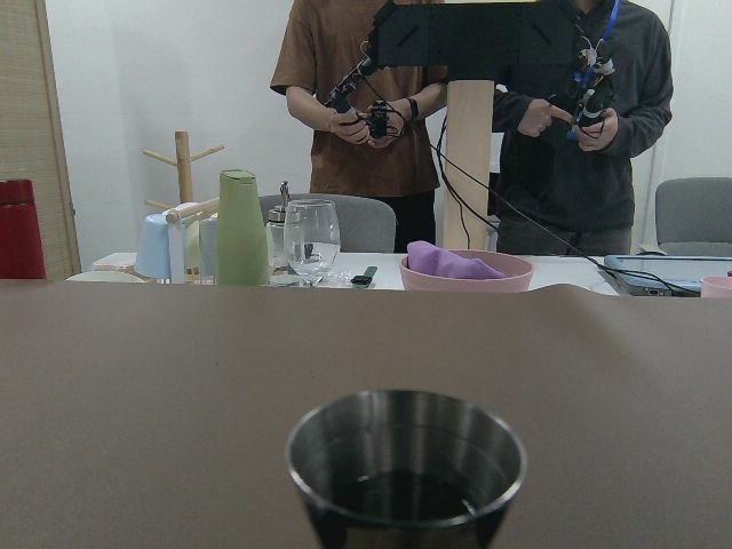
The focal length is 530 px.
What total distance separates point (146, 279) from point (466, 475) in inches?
30.93

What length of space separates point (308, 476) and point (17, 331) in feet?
1.641

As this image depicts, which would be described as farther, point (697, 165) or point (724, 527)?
point (697, 165)

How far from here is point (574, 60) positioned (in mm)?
1105

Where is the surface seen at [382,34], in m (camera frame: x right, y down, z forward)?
(0.033, -0.511, 1.119)

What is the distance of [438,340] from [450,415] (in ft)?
1.178

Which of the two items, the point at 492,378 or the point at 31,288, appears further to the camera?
the point at 31,288

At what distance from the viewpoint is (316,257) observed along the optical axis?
70.0 centimetres

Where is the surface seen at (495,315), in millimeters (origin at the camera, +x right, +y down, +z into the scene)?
(131, 38, 541)

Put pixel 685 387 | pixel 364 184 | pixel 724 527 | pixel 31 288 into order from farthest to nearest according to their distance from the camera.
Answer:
pixel 364 184 > pixel 31 288 > pixel 685 387 > pixel 724 527

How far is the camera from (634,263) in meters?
1.085

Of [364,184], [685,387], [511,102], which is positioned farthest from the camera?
[364,184]

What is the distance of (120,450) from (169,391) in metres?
0.074

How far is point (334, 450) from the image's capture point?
0.121 metres

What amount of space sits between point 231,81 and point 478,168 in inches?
65.37

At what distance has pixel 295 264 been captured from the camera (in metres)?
0.707

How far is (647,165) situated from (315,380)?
245.2 centimetres

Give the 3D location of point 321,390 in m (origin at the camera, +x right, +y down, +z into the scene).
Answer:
(-0.032, 0.081, 0.381)

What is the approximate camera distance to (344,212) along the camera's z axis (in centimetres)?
135.4

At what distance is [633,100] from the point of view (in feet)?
4.669

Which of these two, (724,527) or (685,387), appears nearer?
(724,527)

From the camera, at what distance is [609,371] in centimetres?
41.2

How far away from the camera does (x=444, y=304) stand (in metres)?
0.575
